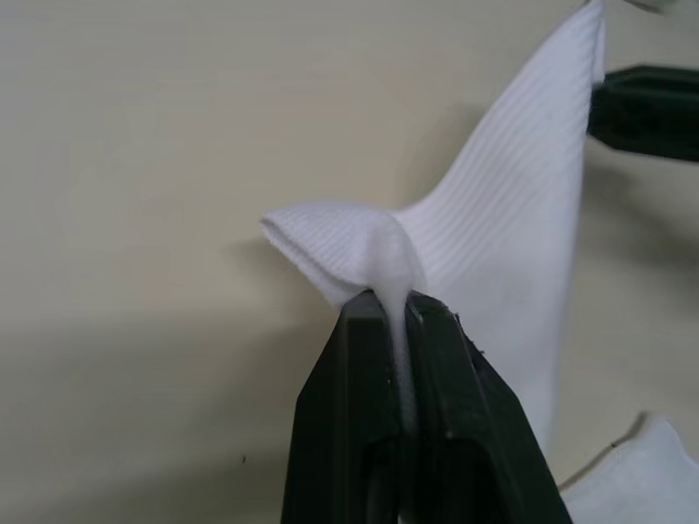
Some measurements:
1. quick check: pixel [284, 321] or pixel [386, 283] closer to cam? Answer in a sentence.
Out of pixel [284, 321] and pixel [386, 283], closest to the camera is pixel [386, 283].
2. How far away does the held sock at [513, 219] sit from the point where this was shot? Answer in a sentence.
The distance from the camera to the held sock at [513, 219] is 12.5 centimetres.
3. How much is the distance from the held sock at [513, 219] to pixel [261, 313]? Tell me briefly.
The held sock at [513, 219] and pixel [261, 313] are 7.7 centimetres apart.
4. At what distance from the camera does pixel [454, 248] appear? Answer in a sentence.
The distance from the camera to pixel [454, 248] comes out to 12.4 centimetres.
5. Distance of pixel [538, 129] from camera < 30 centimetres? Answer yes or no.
Yes
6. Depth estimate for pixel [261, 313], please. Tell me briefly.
The depth of pixel [261, 313] is 12.1 centimetres.
